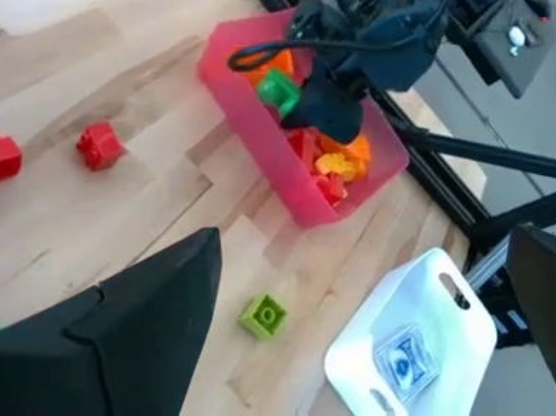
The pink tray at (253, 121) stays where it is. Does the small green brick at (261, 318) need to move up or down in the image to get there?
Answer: up
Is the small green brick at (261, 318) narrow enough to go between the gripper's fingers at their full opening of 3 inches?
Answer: yes
